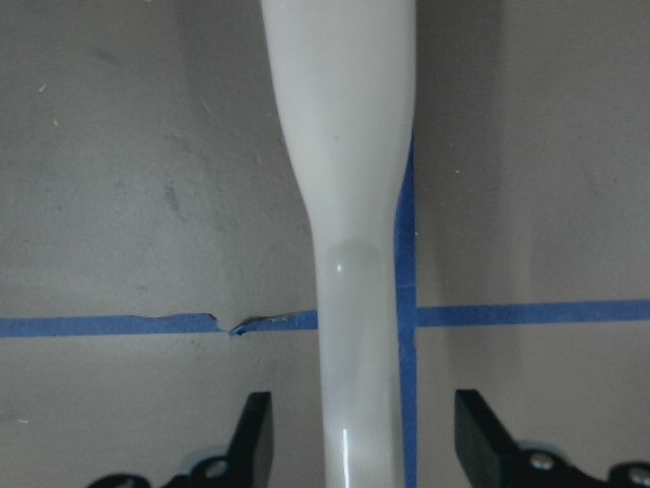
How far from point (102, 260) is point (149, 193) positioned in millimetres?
41

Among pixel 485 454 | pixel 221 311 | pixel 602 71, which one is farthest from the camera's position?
pixel 221 311

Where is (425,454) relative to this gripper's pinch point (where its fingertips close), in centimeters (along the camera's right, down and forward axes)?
(3.7, 4.6, 7.3)

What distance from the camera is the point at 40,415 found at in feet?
0.799

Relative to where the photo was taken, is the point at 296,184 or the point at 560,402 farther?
the point at 560,402

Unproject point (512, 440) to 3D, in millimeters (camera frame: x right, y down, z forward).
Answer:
(48, 50, 121)

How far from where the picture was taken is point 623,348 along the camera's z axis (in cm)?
20.3

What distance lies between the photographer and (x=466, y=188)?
182mm

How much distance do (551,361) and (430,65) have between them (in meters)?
0.137

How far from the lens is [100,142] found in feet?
0.614

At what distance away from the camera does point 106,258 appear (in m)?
0.206

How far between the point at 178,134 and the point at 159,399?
13.2 cm

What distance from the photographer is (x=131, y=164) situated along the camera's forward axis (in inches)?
7.45

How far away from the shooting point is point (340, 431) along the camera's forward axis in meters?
0.140

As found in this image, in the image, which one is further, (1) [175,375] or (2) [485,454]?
(1) [175,375]

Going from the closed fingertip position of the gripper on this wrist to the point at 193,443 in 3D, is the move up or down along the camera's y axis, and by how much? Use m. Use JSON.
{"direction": "down", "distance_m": 0.044}

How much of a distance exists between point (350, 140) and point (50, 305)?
17.2 centimetres

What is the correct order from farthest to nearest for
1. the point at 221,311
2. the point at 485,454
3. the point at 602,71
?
the point at 221,311
the point at 602,71
the point at 485,454

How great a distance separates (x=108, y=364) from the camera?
0.747 ft

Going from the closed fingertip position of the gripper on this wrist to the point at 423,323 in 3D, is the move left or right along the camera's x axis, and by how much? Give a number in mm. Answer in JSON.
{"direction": "right", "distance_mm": 30}

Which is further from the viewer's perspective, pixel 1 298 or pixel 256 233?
pixel 1 298

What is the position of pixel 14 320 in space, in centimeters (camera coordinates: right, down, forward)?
(-14.8, 3.6, 22.2)

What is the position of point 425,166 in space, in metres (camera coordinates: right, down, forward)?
(0.038, -0.030, 0.180)

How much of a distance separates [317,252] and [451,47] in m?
0.088

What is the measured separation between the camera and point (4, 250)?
20.9cm

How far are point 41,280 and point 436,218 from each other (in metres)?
0.177

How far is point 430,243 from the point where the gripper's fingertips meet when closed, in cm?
7.3
